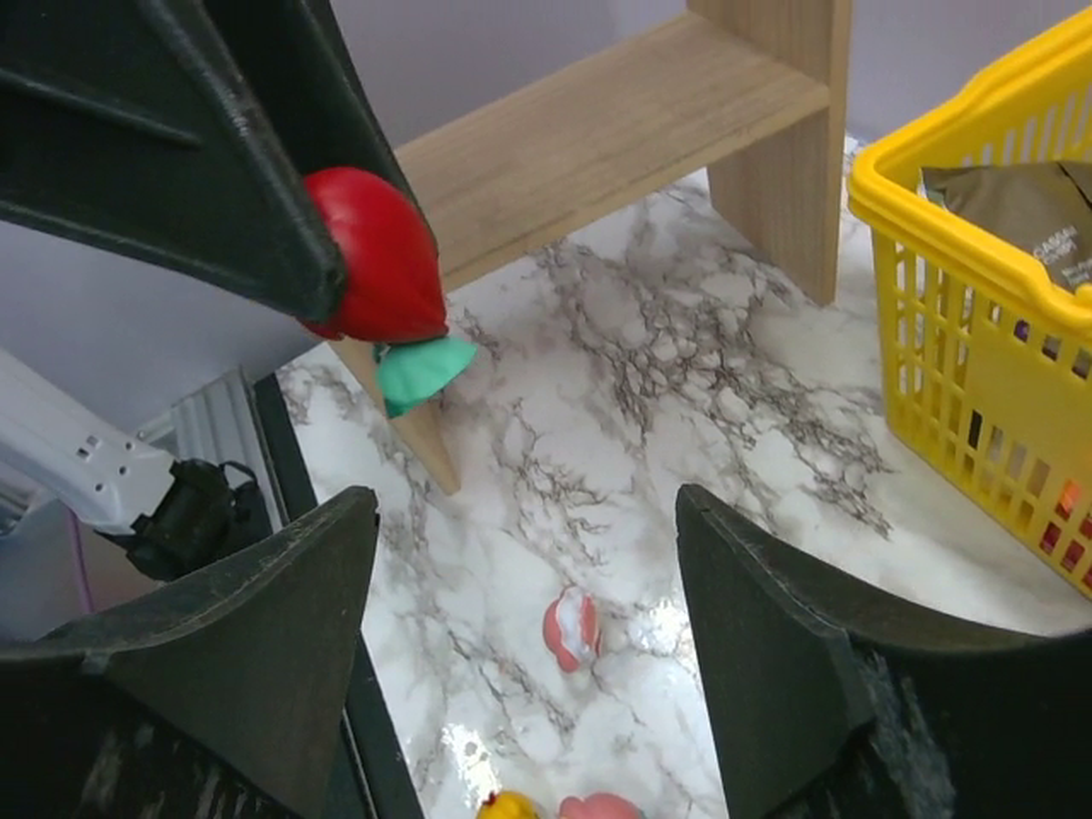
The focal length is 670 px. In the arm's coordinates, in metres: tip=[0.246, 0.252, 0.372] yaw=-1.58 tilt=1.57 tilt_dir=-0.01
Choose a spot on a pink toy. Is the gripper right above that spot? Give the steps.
Pink toy: pixel (570, 623)
Going straight down, the gripper lands at: (682, 802)
Gap right in the image ~ -0.055 m
Gap up in the image ~ 0.098 m
Image right, in the arm's axes = (cos(yaw), sin(yaw)) = (cos(-1.58), sin(-1.58)) = (-0.009, -1.000)
Image up, in the arm's axes = (-sin(yaw), cos(yaw)) = (1.000, -0.009)
Move = gap right * image right + gap up * image up = -0.055 * (-0.009, -1.000) + 0.098 * (1.000, -0.009) = (0.098, 0.054) m
New position = tip + move = (0.246, 0.252) + (0.098, 0.054) = (0.344, 0.306) m
Distance to move = sqrt(0.098**2 + 0.054**2) = 0.112 m
Lined up (within 0.02 m)? 0.112 >= 0.02, so no
